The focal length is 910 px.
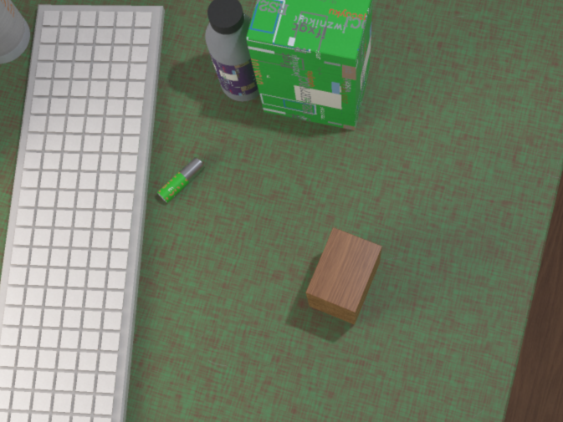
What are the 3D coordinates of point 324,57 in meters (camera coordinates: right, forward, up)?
(0.034, 0.737, 0.124)

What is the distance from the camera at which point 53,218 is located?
0.865 metres

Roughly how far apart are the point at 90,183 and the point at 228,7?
22.4 centimetres

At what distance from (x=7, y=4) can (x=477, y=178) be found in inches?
18.83

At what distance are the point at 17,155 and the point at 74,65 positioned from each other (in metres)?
0.106

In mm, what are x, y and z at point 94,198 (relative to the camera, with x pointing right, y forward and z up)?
(-178, 866, 12)

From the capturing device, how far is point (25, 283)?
0.850m

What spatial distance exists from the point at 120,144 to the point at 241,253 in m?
0.160

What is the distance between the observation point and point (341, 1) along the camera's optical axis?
741 mm

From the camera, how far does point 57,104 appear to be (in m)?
0.895

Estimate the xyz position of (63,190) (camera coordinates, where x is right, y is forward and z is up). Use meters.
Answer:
(-0.210, 0.873, 0.019)

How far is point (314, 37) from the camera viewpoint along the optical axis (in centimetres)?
73.4

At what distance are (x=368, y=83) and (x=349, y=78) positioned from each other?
0.132 metres

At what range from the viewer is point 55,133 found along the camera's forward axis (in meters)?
0.890

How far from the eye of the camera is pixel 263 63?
0.781 meters

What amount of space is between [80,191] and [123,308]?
0.122m

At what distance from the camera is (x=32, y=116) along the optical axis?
2.929ft

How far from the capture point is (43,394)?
81.9 cm
